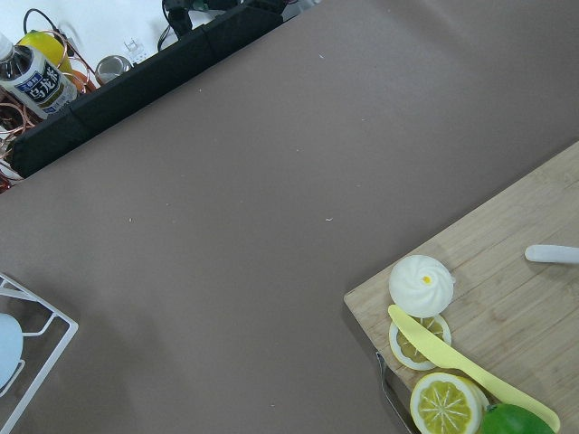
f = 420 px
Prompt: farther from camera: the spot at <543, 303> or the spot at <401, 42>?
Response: The spot at <401, 42>, I'd say.

